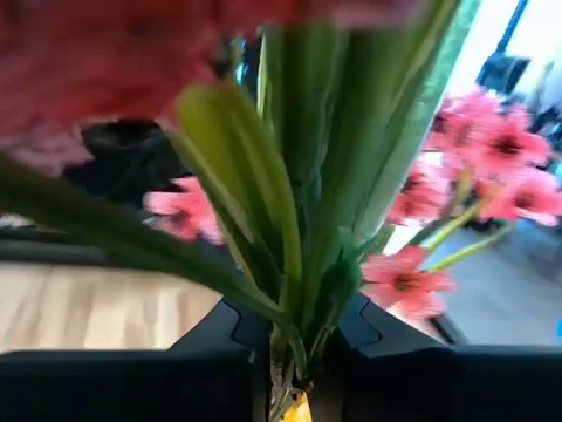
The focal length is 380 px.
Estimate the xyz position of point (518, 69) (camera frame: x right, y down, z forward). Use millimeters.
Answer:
(2199, -1314, 3671)

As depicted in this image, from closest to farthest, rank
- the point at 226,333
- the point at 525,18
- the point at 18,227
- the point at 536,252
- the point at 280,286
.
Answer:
the point at 226,333
the point at 280,286
the point at 18,227
the point at 536,252
the point at 525,18

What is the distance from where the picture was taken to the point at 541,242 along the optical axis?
10.534 feet

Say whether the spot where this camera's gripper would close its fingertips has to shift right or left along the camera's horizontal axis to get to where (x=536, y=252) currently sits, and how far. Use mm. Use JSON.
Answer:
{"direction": "right", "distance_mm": 2039}

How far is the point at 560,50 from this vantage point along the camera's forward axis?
3.584 metres

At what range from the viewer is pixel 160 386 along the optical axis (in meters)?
0.034

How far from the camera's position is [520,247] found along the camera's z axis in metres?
3.326

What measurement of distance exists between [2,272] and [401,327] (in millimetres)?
612

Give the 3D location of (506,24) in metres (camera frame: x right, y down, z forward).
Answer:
(2.077, -1.728, 3.635)

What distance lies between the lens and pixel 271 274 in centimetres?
8.2

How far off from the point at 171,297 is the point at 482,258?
296.0cm

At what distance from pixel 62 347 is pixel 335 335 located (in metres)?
0.472

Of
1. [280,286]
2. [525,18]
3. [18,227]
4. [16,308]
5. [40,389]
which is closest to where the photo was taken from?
[40,389]

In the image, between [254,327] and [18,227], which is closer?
[254,327]

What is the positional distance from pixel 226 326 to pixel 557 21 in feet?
15.181

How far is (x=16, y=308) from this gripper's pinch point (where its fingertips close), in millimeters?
503

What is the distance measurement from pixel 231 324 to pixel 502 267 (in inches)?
130.60

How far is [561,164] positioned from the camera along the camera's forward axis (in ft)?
9.547

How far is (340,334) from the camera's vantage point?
0.065 metres

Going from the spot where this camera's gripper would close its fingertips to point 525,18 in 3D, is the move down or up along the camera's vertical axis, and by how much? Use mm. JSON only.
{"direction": "up", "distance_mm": 1792}

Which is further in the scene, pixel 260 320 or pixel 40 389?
pixel 260 320

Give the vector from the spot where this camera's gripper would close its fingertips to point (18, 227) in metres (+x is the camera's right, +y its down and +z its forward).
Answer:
(-0.414, 0.009, 0.454)

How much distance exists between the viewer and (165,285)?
0.579 m

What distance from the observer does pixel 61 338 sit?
0.443 metres

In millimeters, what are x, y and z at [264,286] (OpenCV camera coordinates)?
(-4, 16, 80)

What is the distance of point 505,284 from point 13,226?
292.3 centimetres
